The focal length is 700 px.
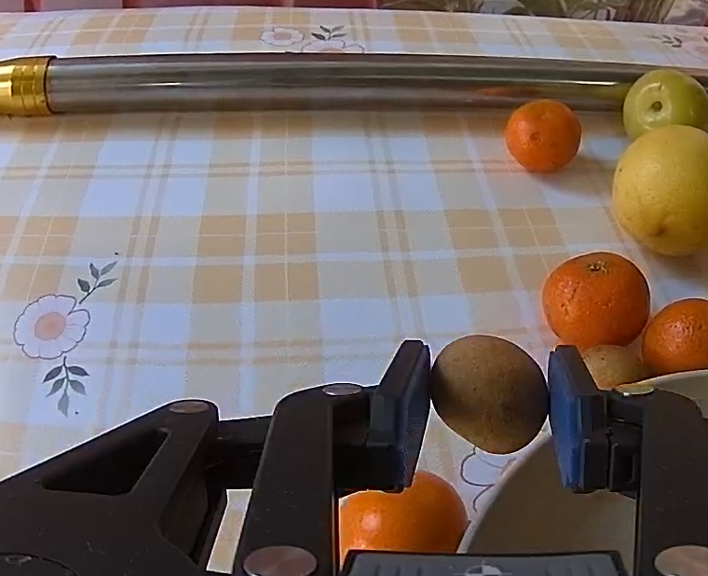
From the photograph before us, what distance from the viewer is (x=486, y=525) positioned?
0.574ft

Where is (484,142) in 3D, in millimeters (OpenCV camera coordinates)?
(64, -72, 338)

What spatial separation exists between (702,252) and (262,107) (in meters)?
0.23

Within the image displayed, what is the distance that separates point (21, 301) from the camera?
25.7cm

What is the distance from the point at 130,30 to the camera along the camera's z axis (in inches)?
16.23

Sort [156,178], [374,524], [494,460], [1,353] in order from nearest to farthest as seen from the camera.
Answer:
1. [374,524]
2. [494,460]
3. [1,353]
4. [156,178]

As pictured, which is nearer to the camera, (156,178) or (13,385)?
(13,385)

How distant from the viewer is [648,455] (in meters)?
0.08

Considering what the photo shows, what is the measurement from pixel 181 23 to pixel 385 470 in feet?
1.27

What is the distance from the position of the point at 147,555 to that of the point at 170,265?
21.7cm

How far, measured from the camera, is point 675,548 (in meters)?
0.06

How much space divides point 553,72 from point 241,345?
0.709 feet

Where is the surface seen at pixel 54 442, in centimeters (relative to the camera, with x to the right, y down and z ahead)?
(-10.2, 5.4, 21.7)

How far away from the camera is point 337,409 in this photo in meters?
0.10

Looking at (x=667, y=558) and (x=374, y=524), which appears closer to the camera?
(x=667, y=558)

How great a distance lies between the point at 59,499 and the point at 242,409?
0.517 ft

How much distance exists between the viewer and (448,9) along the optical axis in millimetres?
749

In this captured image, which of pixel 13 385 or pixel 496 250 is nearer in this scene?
pixel 13 385

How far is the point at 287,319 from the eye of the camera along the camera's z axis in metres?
0.26

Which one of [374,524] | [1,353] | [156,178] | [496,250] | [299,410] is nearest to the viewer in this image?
[299,410]

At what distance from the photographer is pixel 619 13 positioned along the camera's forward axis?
0.72 meters

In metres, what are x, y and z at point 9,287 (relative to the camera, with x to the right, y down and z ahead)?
(-0.141, 0.004, 0.261)

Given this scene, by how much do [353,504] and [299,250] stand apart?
0.420ft
